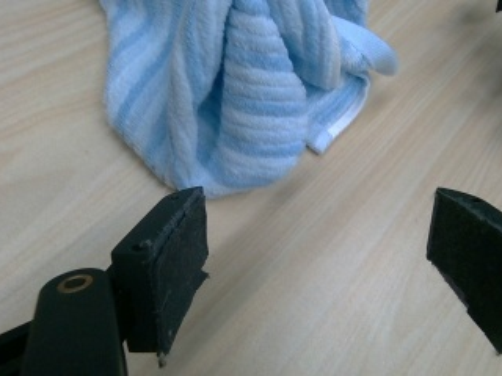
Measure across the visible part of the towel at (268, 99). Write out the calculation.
True size ≈ 14.8 cm
Opposite edges: (105, 99), (366, 99)
Size in the image = 366 − 105 = 261 px
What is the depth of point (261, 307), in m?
0.158
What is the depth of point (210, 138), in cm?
16.2
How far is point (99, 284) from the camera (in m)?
0.065
